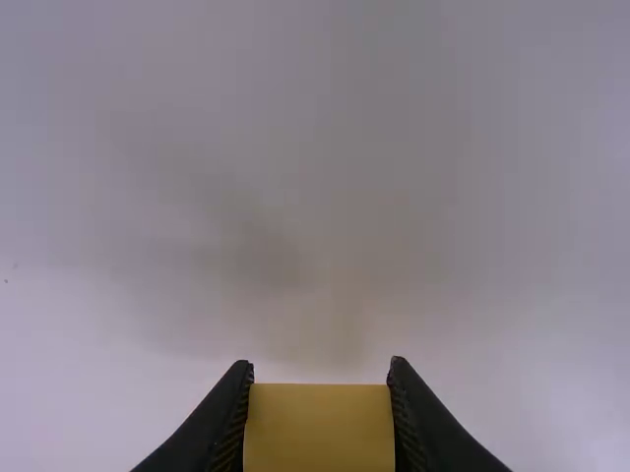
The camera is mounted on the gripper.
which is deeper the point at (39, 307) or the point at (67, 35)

the point at (39, 307)

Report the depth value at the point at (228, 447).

7.0 cm

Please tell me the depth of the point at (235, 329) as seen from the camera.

13.1 cm

